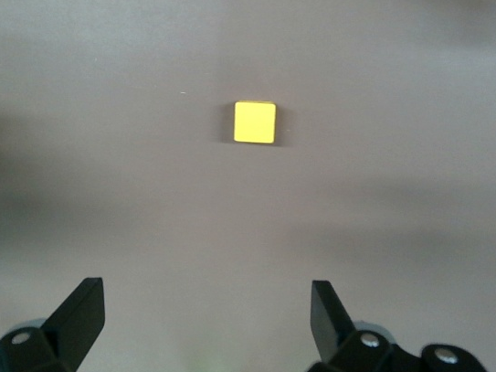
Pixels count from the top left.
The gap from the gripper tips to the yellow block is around 298 mm.
